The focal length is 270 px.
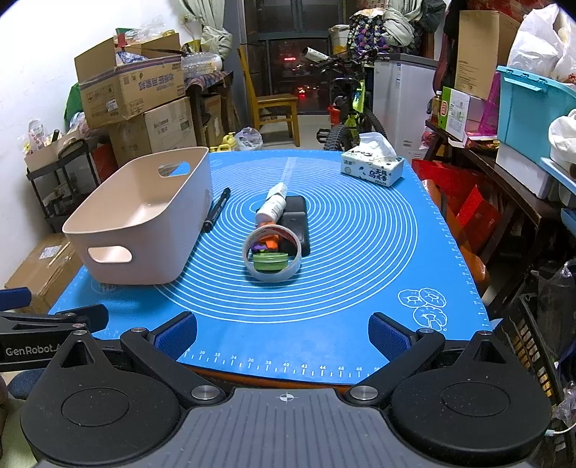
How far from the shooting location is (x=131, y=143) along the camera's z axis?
980 millimetres

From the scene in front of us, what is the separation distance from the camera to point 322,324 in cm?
31.3

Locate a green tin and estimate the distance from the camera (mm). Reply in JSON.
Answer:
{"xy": [270, 260], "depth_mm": 364}

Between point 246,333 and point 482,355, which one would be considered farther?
point 246,333

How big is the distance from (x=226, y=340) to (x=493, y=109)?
1.15 meters

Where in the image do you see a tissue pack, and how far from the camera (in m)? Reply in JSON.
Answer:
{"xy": [373, 167], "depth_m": 0.571}

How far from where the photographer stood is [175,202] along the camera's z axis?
1.107 feet

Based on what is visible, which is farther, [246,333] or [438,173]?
[438,173]

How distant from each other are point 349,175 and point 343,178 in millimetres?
23

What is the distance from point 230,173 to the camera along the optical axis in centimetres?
67.7

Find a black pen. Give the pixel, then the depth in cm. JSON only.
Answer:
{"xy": [216, 209], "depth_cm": 51.2}

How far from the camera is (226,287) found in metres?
0.37

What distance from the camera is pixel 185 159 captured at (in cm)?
52.4

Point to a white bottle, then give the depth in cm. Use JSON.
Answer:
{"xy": [272, 209], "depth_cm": 45.5}

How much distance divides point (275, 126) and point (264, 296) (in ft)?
8.95

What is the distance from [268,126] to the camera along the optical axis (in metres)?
2.67

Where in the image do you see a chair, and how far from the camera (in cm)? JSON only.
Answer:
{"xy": [274, 104], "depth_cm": 193.9}

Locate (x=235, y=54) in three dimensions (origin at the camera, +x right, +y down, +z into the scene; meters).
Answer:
(-0.434, -1.675, 1.776)

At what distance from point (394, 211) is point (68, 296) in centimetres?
63.7

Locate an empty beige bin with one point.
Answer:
[144,220]

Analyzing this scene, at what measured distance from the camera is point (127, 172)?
0.49m

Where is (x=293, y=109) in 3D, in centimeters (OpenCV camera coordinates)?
(5.2, -117.5, 197.2)
